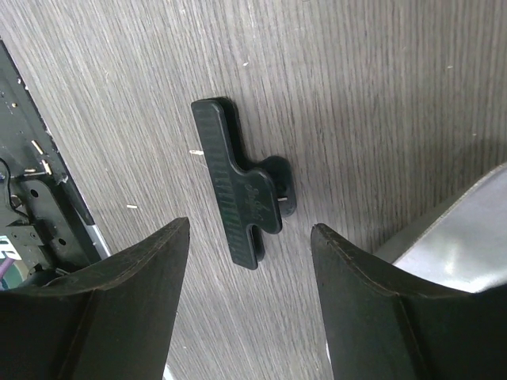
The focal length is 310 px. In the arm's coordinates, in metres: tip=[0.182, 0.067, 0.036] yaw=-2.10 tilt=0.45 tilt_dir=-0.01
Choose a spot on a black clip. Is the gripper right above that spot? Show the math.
Black clip: pixel (254, 193)
Spot straight below the gripper: (254, 214)
Error right in the picture ≈ 0.000 m
Error up in the picture ≈ 0.013 m
Picture right, in the arm's axes = (cos(yaw), sin(yaw)) = (cos(-2.10), sin(-2.10)) = (-0.505, -0.863)
Picture up, in the arm's axes = (-sin(yaw), cos(yaw)) = (0.863, -0.505)
Move = error right · picture right + error up · picture up = 0.000 · (-0.505, -0.863) + 0.013 · (0.863, -0.505) = (0.011, -0.007) m
New position = tip + move = (0.182, 0.067) + (0.011, -0.007) = (0.193, 0.060) m
Distance to move = √(0.011² + (-0.007)²) = 0.013 m
Lined up (within 0.02 m)? 0.013 < 0.02, so yes
